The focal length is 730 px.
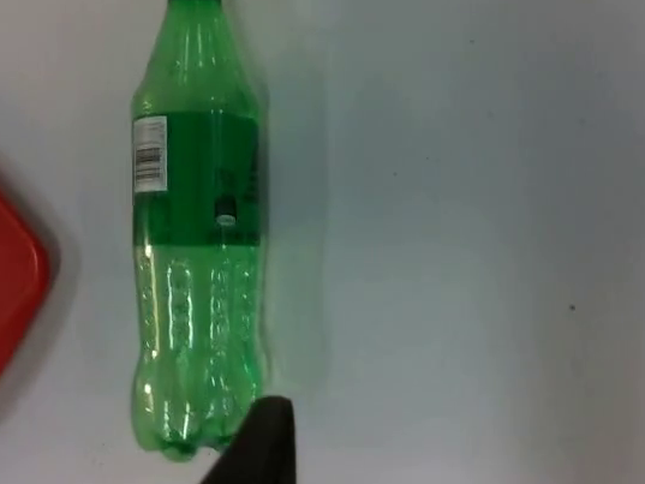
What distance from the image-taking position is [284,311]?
378 mm

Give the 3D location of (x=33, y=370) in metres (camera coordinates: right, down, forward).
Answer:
(-0.159, 0.071, 0.406)

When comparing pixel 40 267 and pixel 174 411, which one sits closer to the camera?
pixel 174 411

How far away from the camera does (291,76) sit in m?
0.39

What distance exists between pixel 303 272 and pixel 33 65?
19.5 centimetres

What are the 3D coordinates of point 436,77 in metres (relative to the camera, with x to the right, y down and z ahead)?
(0.057, -0.083, 0.369)

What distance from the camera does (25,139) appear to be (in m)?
0.41

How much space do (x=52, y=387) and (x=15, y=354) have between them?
0.03m

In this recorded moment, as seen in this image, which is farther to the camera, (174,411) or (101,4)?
(101,4)

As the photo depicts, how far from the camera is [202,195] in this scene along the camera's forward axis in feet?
1.08

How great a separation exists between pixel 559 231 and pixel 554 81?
73mm

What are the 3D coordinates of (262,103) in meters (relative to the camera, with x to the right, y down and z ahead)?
(-0.032, -0.073, 0.387)

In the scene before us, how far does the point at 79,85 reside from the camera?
0.41m

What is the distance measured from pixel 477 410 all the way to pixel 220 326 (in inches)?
5.16

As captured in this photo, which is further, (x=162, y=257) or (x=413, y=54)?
(x=413, y=54)

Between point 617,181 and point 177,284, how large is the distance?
212mm

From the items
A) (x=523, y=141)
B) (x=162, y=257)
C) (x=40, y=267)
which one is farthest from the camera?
(x=40, y=267)

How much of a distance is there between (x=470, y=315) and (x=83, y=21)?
26.5 centimetres

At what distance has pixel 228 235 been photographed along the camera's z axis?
1.094ft

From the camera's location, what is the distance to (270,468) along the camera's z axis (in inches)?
3.51

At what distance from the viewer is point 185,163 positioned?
32.8cm

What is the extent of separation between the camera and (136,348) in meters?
0.39

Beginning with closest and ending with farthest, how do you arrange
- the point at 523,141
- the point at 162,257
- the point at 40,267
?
the point at 162,257 → the point at 523,141 → the point at 40,267
